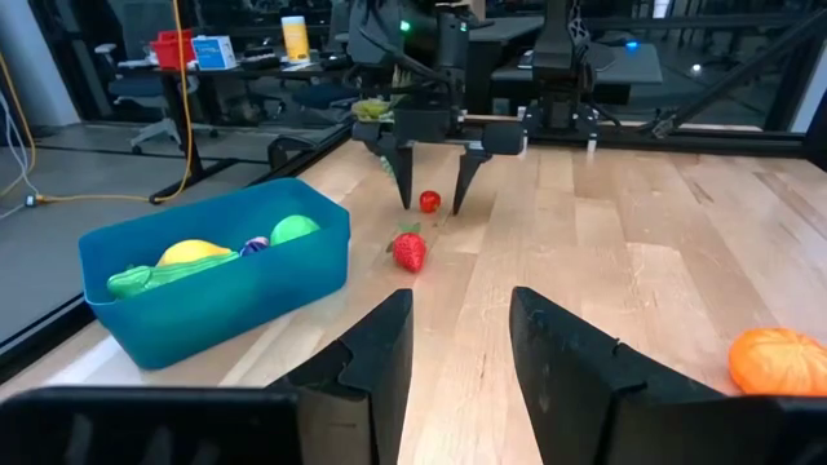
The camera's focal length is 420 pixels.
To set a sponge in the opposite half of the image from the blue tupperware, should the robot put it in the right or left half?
right
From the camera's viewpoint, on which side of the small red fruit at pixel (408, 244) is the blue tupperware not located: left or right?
right
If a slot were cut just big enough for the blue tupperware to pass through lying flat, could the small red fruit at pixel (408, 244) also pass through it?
yes
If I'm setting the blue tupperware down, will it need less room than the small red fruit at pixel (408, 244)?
no
